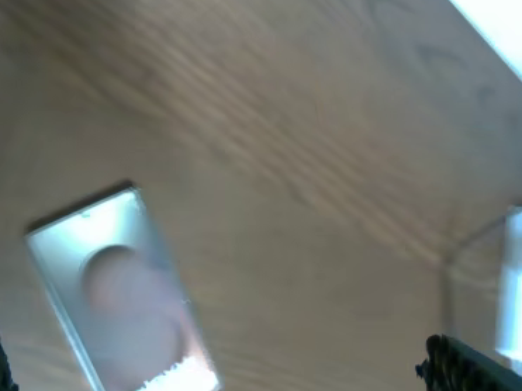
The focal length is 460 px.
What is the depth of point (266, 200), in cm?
38.6
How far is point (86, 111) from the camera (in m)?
0.303
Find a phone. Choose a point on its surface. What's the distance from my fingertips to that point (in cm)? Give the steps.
Where the fingertips would meet: at (223, 360), depth ≈ 9.5 cm
Phone: at (120, 301), depth ≈ 30.1 cm
Forward = object depth - fingertip depth = 30.1 - 9.5 = 20.6 cm
Right of the fingertips ≈ -7.0 cm
Down from the fingertips ≈ 3.4 cm
Distance = sqrt(forward^2 + right^2 + down^2) = sqrt(20.6^2 + (-7.0)^2 + 3.4^2) = 22.0 cm
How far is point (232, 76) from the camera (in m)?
0.376
